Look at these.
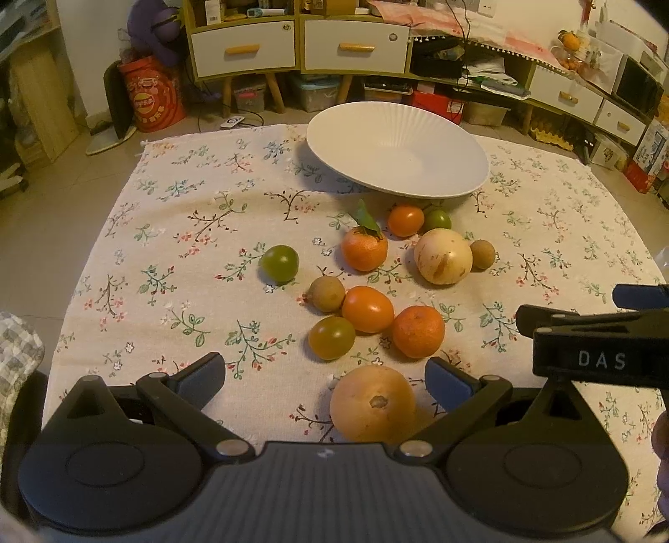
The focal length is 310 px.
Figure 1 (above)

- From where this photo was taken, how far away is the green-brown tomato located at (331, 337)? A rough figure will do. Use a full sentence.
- The distance from the camera to the green-brown tomato located at (331, 337) comes out to 20 cm.
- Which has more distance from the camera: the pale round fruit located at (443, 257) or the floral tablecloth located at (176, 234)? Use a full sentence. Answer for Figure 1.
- Of the floral tablecloth located at (176, 234) and the pale round fruit located at (443, 257), the one farther from the camera is the floral tablecloth.
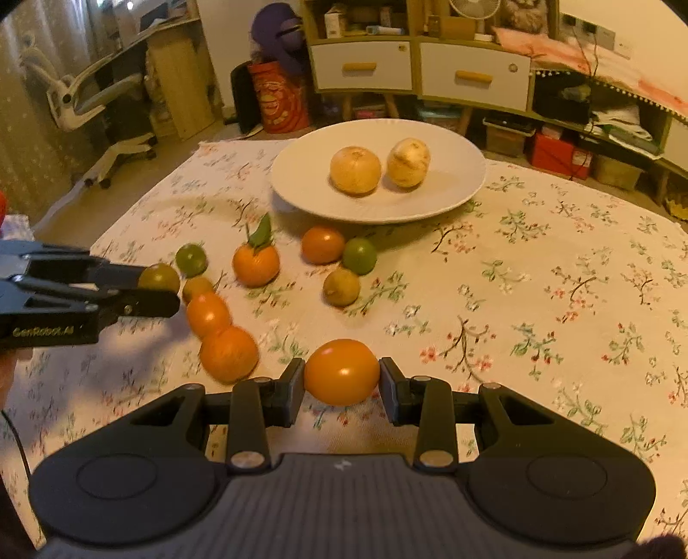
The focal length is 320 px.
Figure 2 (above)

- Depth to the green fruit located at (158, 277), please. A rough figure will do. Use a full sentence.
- The green fruit located at (158, 277) is at a depth of 18 cm.
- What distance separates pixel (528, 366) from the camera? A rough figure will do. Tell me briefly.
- From the lens, pixel (528, 366) is about 17 cm away.
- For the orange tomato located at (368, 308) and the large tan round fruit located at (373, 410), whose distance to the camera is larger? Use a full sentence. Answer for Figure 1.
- From the camera's viewpoint, the farther of the orange tomato located at (368, 308) and the large tan round fruit located at (373, 410) is the orange tomato.
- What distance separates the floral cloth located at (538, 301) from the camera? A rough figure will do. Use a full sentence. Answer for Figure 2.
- The estimated depth of the floral cloth located at (538, 301) from the camera is 20 cm.
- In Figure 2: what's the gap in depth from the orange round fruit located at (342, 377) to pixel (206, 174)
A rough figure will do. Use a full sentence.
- Pixel (206, 174) sits deeper in the scene than the orange round fruit located at (342, 377), by 27 cm.
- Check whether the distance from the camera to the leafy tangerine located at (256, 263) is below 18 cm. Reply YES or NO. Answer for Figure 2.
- NO
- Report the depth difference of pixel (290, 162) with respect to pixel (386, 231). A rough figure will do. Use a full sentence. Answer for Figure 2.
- The front-to-back separation from pixel (386, 231) back to pixel (290, 162) is 5 cm.
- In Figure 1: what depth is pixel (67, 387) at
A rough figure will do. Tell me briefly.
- Pixel (67, 387) has a depth from the camera of 18 cm.
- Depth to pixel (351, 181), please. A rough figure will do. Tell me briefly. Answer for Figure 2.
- The scene depth at pixel (351, 181) is 29 cm.
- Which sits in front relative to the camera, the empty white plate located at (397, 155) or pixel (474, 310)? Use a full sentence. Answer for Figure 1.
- Between pixel (474, 310) and the empty white plate located at (397, 155), the nearer to the camera turns out to be pixel (474, 310).
